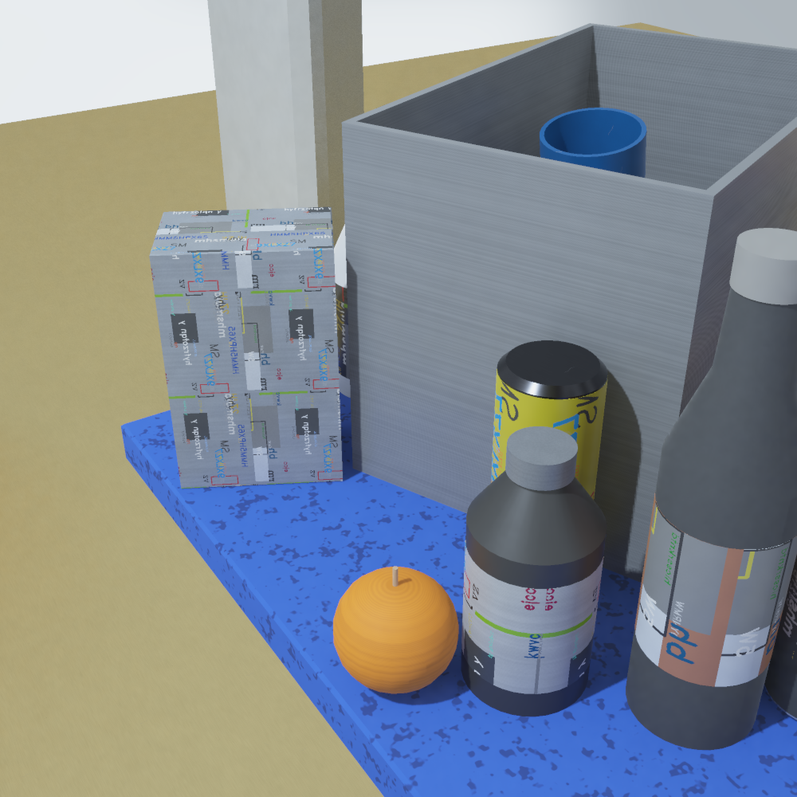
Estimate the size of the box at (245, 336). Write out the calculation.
Physical size ≈ 16.6 cm
Endpoints: (239, 210), (252, 484)
Size in pixels = √((252 - 239)² + (484 - 210)²) = 274 px
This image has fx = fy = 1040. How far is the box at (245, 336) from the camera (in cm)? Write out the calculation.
Depth = focal length · physical size / size in pixels = 1040 · 16.6 / 274 = 63.0 cm
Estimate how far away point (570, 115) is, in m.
0.69
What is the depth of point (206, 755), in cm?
163.0
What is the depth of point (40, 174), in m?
4.00
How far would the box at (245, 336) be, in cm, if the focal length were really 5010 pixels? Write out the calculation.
Depth = focal length · physical size / size in pixels = 5010 · 16.6 / 274 = 303.5 cm
